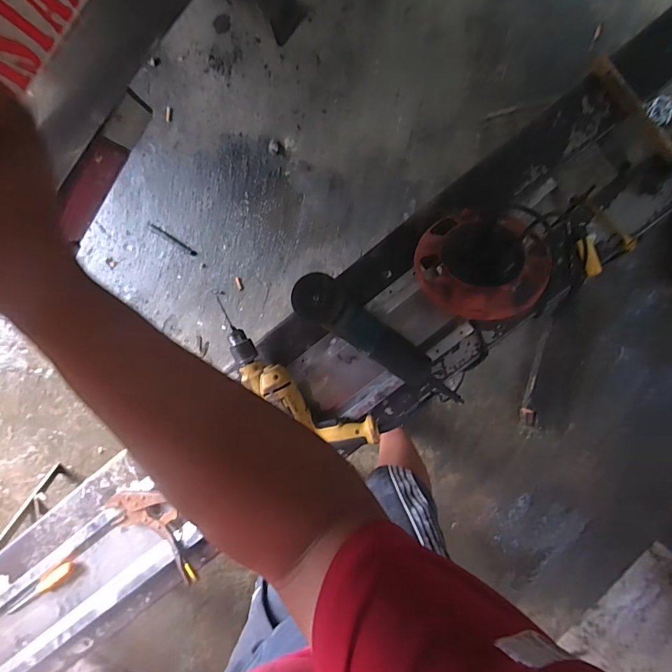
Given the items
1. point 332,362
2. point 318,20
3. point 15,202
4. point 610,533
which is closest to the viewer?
point 15,202

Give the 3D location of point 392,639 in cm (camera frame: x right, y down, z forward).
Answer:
(2.8, 14.8, 20.1)

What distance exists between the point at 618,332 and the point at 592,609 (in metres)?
0.894

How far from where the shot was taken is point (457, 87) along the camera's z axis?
1.148m

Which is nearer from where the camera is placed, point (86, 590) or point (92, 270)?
point (86, 590)

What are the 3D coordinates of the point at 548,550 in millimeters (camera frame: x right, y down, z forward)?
(667, 673, 1296)

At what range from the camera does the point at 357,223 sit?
47.16 inches

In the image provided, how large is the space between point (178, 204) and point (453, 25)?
3.029 feet

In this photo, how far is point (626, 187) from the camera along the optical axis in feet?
2.213

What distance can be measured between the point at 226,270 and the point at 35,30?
0.927 metres

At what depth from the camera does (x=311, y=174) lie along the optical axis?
1.190 metres

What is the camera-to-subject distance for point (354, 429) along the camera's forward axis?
699mm

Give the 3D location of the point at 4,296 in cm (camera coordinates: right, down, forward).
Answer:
(-17.2, -2.1, 21.4)

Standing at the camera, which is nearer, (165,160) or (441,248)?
(441,248)

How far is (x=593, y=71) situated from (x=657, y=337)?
82.5 cm

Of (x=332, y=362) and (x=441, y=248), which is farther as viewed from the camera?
(x=332, y=362)

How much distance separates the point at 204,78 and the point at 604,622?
2071mm

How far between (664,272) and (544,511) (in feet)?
2.528

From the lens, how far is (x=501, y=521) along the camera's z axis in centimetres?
129.0

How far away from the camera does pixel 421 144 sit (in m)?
1.157

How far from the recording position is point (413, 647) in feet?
0.645

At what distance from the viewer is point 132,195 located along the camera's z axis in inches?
47.62

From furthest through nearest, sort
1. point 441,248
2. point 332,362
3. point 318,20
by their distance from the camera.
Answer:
1. point 318,20
2. point 332,362
3. point 441,248
